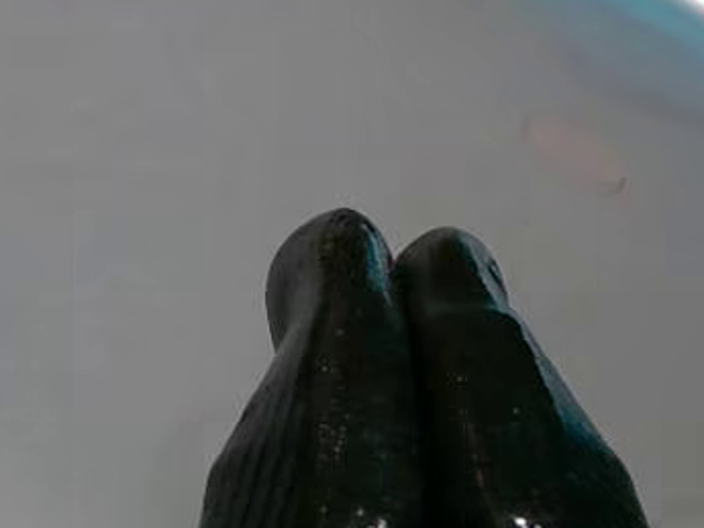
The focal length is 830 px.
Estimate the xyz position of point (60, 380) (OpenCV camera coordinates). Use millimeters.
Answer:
(-61, 24, 171)

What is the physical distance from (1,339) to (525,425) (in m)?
0.140

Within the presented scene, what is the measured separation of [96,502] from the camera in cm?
15.4

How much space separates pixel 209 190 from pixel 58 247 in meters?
0.052

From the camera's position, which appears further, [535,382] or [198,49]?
[198,49]

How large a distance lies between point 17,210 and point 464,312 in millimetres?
158

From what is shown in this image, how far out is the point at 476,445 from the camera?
0.063 m

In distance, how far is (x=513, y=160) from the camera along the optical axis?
32.7cm

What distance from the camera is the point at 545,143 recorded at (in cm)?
34.9

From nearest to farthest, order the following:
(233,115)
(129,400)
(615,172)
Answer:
(129,400), (233,115), (615,172)

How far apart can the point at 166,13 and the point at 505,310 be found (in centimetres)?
26.5

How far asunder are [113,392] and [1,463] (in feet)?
0.091

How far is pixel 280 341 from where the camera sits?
0.278 ft

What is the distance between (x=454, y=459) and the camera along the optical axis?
6.2cm

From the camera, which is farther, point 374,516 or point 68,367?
point 68,367

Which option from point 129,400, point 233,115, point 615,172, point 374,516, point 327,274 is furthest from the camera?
point 615,172

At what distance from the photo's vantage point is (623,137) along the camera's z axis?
1.269 feet

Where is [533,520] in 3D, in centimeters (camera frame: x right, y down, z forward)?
(1.3, 1.8, 5.8)

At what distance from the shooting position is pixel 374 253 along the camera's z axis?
3.56 inches

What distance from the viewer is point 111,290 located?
0.640 feet

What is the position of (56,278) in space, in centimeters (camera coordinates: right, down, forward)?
(-7.0, 0.3, 19.2)

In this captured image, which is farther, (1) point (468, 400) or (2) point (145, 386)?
(2) point (145, 386)

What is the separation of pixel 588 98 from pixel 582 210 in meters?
0.112
